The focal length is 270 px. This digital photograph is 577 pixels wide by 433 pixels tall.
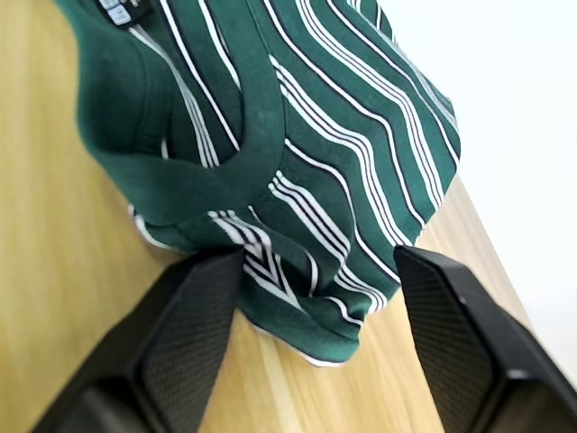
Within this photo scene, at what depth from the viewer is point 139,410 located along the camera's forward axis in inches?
2.02

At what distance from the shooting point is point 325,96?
0.14m

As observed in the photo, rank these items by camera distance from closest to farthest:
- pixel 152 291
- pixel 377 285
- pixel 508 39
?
pixel 152 291 < pixel 377 285 < pixel 508 39

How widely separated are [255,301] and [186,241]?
0.111ft

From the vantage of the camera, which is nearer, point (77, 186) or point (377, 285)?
point (77, 186)

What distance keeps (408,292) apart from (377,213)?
0.07 metres

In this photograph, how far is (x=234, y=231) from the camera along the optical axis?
0.09 metres

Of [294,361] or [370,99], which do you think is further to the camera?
[370,99]

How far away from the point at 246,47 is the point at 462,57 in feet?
2.08

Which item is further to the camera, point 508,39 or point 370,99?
point 508,39

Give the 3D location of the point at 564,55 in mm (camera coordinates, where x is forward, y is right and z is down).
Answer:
(470, 483, -316)

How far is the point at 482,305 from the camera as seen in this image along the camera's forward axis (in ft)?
0.20

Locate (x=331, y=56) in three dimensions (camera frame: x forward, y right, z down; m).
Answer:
(0.153, 0.020, -0.098)

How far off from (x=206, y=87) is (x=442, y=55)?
66.7cm

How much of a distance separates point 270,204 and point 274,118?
3.8cm

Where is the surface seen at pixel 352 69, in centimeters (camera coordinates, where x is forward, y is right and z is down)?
(15.8, 3.3, -9.3)

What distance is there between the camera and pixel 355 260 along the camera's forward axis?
0.457 ft

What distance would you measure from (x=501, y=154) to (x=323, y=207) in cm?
60.7

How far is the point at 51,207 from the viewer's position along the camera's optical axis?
78 millimetres

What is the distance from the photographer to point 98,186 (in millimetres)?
85

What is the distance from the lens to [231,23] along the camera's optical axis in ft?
0.39

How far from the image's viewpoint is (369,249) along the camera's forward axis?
0.14 meters

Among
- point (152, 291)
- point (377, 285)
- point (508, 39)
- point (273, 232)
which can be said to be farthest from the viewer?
point (508, 39)
